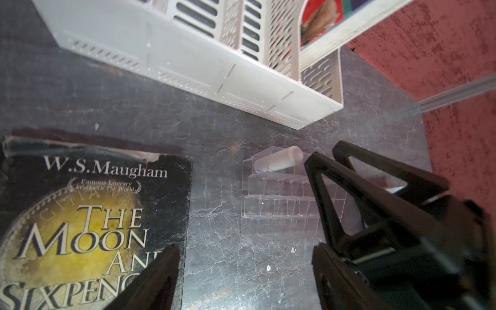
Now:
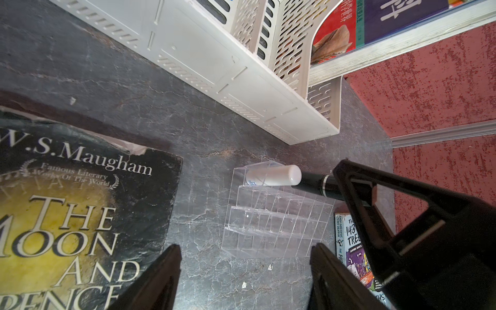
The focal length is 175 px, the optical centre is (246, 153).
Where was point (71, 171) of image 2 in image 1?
[103, 182]
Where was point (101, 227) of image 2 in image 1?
[132, 225]
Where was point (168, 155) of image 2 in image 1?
[179, 158]
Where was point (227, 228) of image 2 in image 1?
[244, 217]
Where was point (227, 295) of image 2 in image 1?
[254, 278]
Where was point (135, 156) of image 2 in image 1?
[151, 163]
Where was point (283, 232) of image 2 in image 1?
[301, 214]
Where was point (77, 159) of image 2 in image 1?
[106, 172]
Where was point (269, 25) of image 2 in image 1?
[259, 17]
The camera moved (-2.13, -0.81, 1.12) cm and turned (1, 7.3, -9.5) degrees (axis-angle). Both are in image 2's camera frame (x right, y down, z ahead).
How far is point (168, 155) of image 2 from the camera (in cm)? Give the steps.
Match in image 1: (179, 158)
Lens distortion: small
Corrected for the turn = (179, 158) rotated by (-1, -7.3, 9.5) degrees = (152, 148)
Disparity in x = 152 − 168 = -16 px
Pixels from centre = 152 − 246 = -94 px
Depth = (focal length × move right − pixels from centre × move ahead) ÷ disparity = (175 × (-2.13) − (-94) × 1.12) ÷ (-16) = (-372.75 − (-105.28)) ÷ (-16) = -267.47 ÷ (-16) = 16.7 cm
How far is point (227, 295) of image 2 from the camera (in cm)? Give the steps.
Match in image 1: (254, 278)
Lens distortion: small, but non-square pixels can throw off triangulation
Estimated depth ≈ 20.9 cm
